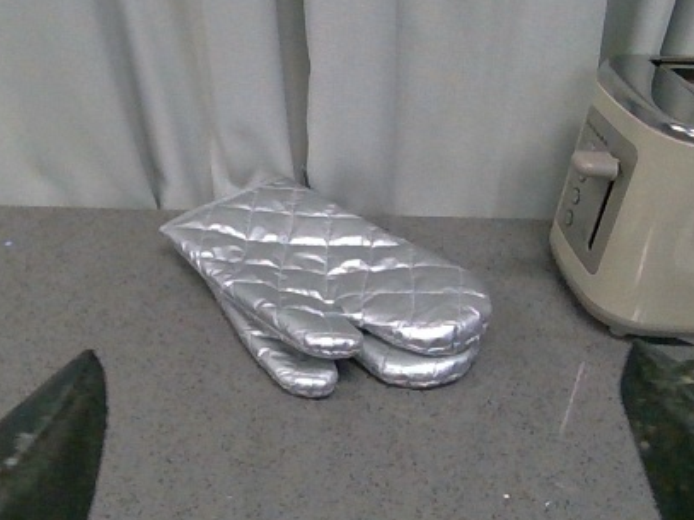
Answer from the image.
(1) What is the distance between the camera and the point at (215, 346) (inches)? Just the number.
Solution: 20.3
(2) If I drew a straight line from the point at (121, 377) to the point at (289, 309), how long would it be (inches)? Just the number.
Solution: 5.1
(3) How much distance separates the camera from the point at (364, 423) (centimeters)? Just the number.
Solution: 46.4
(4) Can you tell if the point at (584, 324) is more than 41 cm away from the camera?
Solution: Yes
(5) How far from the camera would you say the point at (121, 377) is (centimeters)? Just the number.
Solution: 47.8
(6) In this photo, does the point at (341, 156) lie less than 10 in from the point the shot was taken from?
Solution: No
